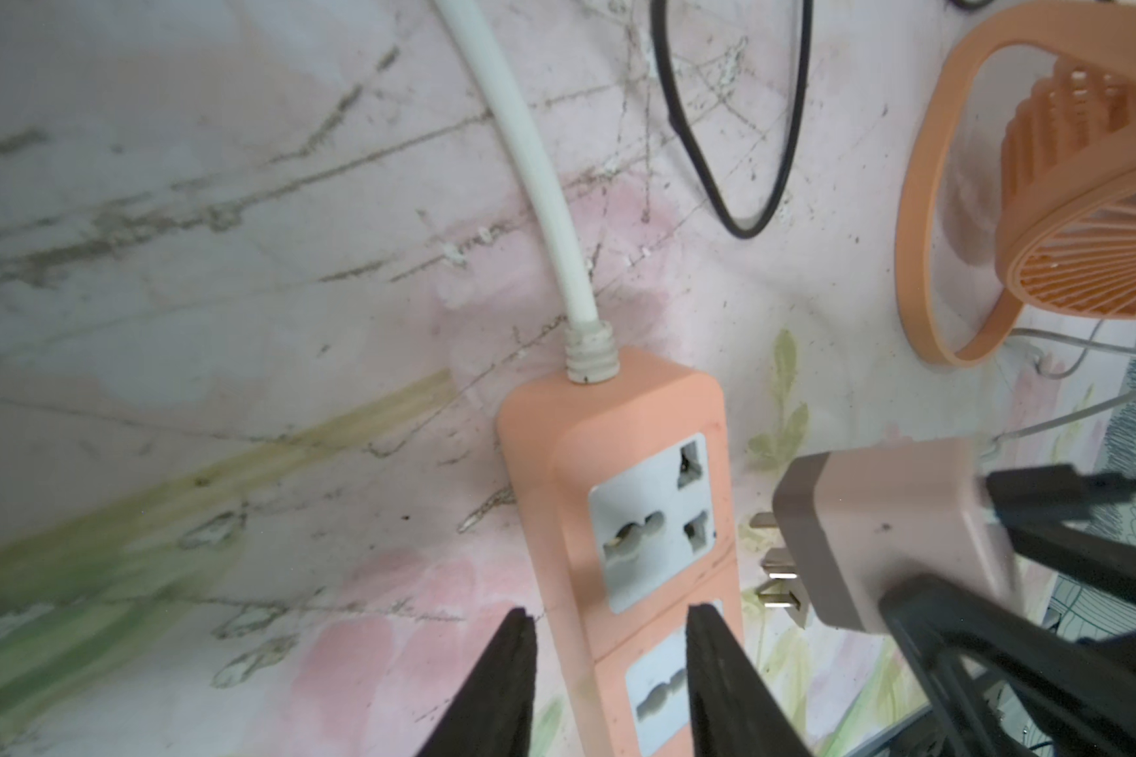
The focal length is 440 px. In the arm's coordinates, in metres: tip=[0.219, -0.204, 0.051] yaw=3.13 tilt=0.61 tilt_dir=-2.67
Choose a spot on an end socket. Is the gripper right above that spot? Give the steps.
End socket: pixel (651, 522)
Spot straight below the gripper: (594, 610)
Offset right in the image ≈ 0.018 m
Offset up in the image ≈ 0.014 m
Image right, in the arm's axes = (cos(yaw), sin(yaw)) = (cos(3.13), sin(3.13)) = (-1.000, 0.012)
Image up, in the arm's axes = (-sin(yaw), cos(yaw)) = (-0.012, -1.000)
Move = offset right × image right + offset up × image up = 0.018 × (-1.000, 0.012) + 0.014 × (-0.012, -1.000) = (-0.018, -0.014) m
New position = tip + move = (0.219, -0.204) + (-0.018, -0.014) = (0.201, -0.218) m
Distance to move = √((-0.018)² + (-0.014)²) = 0.023 m
Lined up (within 0.02 m)? 0.023 ≥ 0.02, so no
